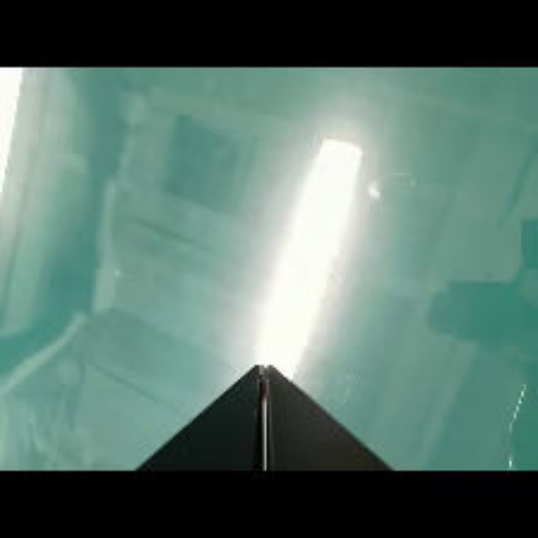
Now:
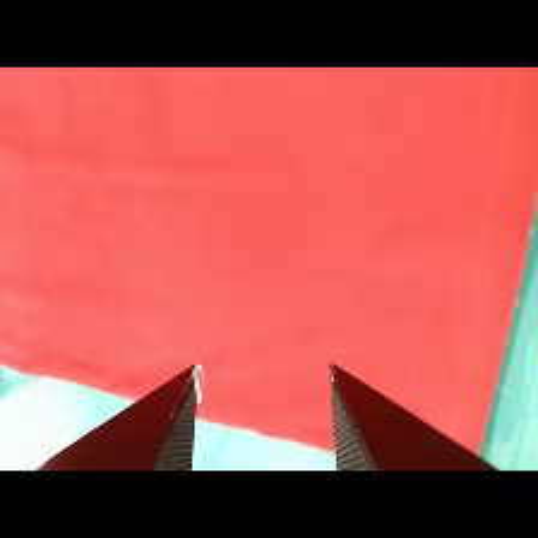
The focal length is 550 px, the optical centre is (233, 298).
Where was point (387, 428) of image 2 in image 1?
on the gripper
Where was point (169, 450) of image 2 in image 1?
on the gripper
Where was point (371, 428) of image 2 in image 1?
on the gripper
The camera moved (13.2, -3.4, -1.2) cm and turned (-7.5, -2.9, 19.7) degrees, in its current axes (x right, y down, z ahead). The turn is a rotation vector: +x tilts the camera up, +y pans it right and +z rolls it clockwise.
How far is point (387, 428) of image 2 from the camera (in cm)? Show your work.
In image 1: it moves with the camera, so can't triangulate
Depth by eye ≈ 12.0 cm
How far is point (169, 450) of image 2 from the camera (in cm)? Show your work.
In image 1: it moves with the camera, so can't triangulate
Depth by eye ≈ 13.1 cm
